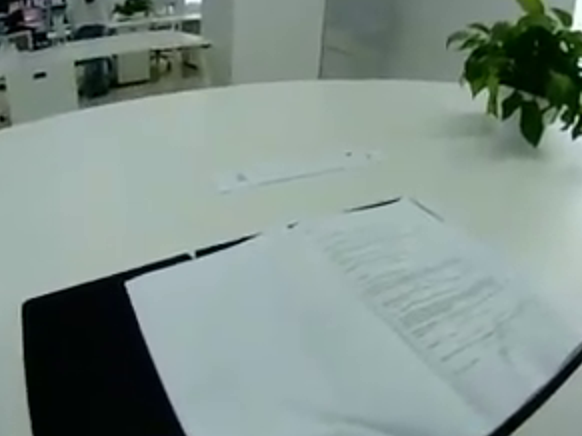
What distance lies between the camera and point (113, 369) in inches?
11.58

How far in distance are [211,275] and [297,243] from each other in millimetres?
100

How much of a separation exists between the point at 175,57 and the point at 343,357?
520.2 centimetres

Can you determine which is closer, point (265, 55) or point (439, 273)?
point (439, 273)

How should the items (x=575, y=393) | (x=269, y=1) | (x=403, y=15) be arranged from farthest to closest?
(x=403, y=15), (x=269, y=1), (x=575, y=393)

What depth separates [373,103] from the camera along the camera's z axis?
3.450ft

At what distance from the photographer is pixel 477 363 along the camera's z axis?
0.988ft

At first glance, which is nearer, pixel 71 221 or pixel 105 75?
pixel 71 221

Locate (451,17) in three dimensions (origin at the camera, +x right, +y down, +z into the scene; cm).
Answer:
(111.0, -146.2, 260.8)

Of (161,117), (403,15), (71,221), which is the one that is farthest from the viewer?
(403,15)

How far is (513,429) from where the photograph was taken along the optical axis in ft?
0.833

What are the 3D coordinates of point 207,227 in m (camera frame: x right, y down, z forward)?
(-0.097, 0.009, 0.480)

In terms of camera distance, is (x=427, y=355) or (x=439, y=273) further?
(x=439, y=273)

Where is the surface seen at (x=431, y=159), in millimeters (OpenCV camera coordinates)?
(248, -109, 717)

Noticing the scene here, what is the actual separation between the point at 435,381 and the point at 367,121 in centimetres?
69.5

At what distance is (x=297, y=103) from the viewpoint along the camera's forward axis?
3.245 ft

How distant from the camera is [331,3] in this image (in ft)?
11.359

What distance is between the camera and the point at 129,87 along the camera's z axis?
15.013 ft

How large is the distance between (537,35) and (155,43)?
221.3 centimetres

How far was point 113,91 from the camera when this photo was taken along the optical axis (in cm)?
440.3

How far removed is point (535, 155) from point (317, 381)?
800 mm

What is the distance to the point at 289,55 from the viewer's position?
9.826 ft

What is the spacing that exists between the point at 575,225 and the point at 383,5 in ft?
9.968
